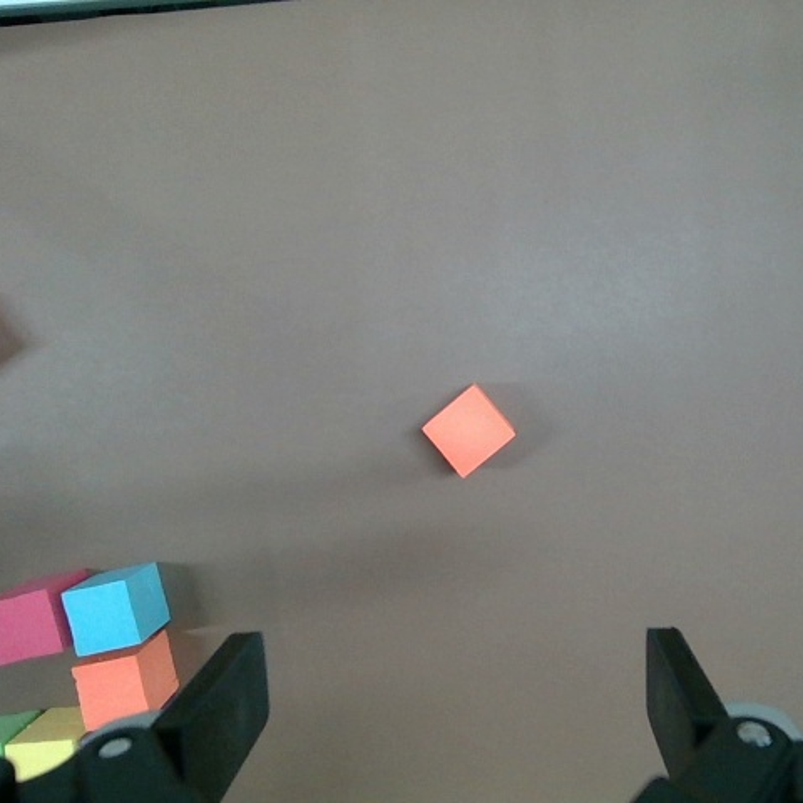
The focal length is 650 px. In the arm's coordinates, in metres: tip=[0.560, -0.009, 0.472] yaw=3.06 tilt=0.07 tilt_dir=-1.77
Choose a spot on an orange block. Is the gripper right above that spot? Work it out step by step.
Orange block: at (467, 429)
Spot straight below the gripper: (480, 449)
Offset right in the image ≈ -0.012 m
Offset up in the image ≈ 0.018 m
Image right, in the arm's axes = (cos(yaw), sin(yaw)) = (cos(3.06), sin(3.06)) = (-0.997, 0.082)
Image up, in the arm's axes = (-sin(yaw), cos(yaw)) = (-0.082, -0.997)
Move = offset right × image right + offset up × image up = -0.012 × (-0.997, 0.082) + 0.018 × (-0.082, -0.997) = (0.010, -0.019) m
Target = tip + move = (0.560, -0.009) + (0.010, -0.019) = (0.570, -0.028) m
Distance to move = √(0.010² + (-0.019)²) = 0.021 m
Lined up (within 0.02 m)? 0.021 ≥ 0.02, so no
